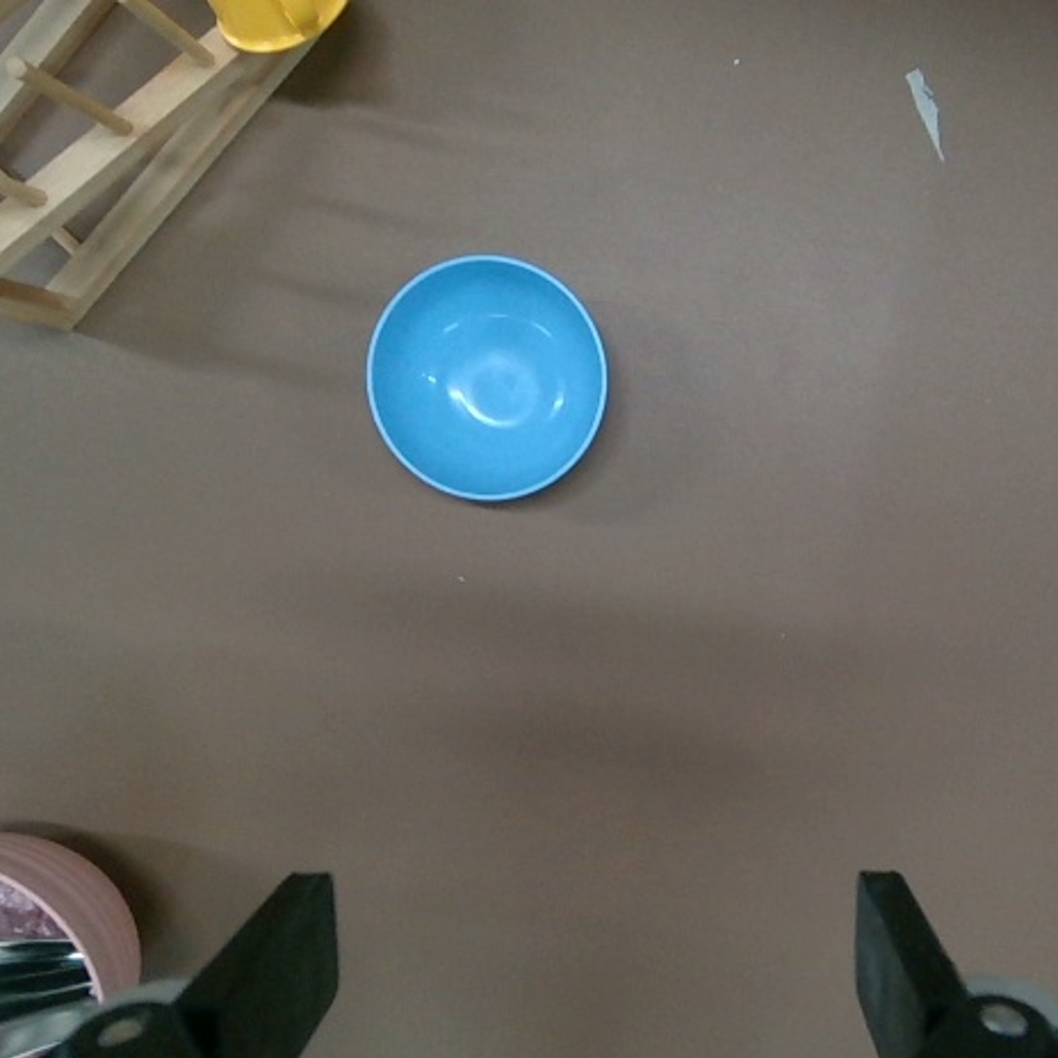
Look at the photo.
breadth of the glossy blue bowl (centimetres)	13.5
